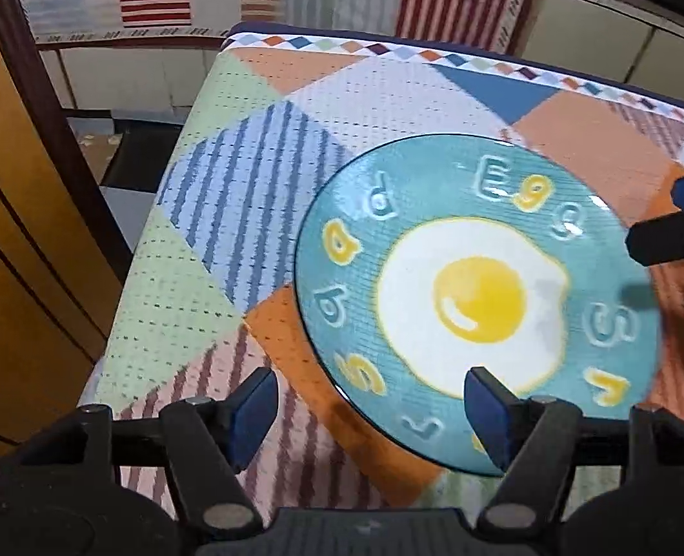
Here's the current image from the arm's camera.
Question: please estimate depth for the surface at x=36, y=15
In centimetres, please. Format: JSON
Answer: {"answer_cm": 97.7}

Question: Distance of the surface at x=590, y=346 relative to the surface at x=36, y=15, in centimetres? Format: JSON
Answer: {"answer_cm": 144.1}

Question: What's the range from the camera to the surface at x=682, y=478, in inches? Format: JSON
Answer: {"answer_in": 2.2}

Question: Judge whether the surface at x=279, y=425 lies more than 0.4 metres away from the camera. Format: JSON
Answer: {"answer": false}

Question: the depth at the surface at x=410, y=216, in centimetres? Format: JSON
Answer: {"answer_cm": 27.2}

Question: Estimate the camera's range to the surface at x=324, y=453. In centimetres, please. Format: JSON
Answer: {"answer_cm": 21.0}

